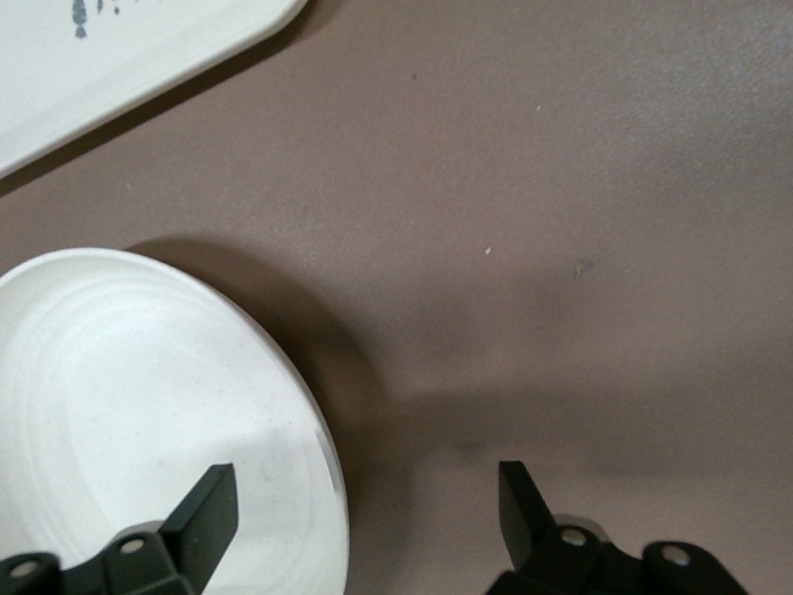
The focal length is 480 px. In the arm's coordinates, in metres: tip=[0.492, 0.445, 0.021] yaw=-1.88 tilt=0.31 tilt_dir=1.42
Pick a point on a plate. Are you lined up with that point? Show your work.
Plate: pixel (141, 381)
Where the gripper would land: (389, 444)
Gap right in the picture ≈ -0.105 m
Gap up in the picture ≈ 0.020 m
Picture right, in the arm's axes = (cos(yaw), sin(yaw)) = (cos(-1.88), sin(-1.88)) = (-0.304, -0.953)
Picture up, in the arm's axes = (-sin(yaw), cos(yaw)) = (0.953, -0.304)
Move = gap right × picture right + gap up × picture up = -0.105 × (-0.304, -0.953) + 0.020 × (0.953, -0.304) = (0.051, 0.094) m
Goal = tip + move = (0.492, 0.445) + (0.051, 0.094) = (0.543, 0.539) m
Length of the move = √(0.051² + 0.094²) = 0.107 m
Lined up (within 0.02 m)? 0.107 ≥ 0.02, so no
